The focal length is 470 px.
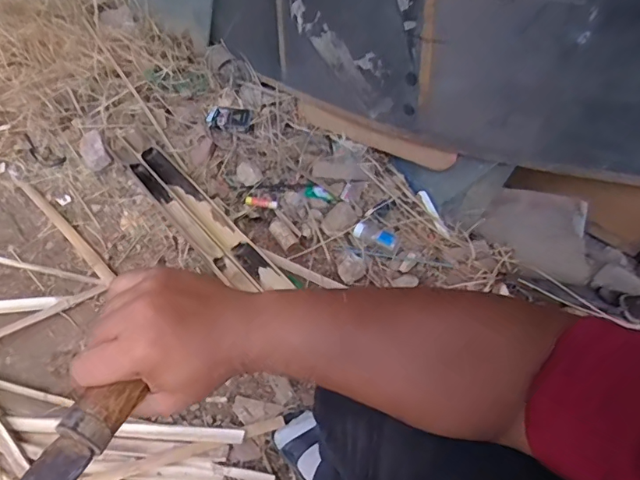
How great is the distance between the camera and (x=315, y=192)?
1070 mm

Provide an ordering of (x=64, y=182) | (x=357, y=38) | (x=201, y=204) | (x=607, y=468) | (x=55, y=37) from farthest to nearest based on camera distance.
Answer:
(x=55, y=37)
(x=64, y=182)
(x=201, y=204)
(x=357, y=38)
(x=607, y=468)

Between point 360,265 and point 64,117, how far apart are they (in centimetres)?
90.1

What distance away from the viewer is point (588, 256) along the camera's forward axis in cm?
103.6

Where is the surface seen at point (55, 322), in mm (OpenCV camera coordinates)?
(-542, 168, 946)

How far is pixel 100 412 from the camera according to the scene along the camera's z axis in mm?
284

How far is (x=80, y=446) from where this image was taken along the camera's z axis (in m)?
0.28

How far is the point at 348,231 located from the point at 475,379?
2.313 feet

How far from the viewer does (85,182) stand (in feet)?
3.79

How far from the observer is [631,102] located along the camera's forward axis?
833 millimetres

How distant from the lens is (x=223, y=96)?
1214 mm

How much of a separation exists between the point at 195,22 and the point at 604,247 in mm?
1221

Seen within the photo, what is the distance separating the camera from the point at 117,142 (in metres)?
1.17

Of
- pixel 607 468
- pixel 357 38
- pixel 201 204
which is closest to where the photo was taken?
pixel 607 468

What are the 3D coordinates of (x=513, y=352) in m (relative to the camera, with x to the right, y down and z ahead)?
(0.128, 0.075, 0.322)

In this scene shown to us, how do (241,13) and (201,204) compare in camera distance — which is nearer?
(201,204)

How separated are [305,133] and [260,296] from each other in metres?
0.87

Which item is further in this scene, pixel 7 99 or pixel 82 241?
pixel 7 99

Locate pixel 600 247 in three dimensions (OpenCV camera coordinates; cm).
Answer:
(59.2, 1.6, 103.3)

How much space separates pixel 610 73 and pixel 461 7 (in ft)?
0.94

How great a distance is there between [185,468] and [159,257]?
463 mm

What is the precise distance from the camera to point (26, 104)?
1.22 metres
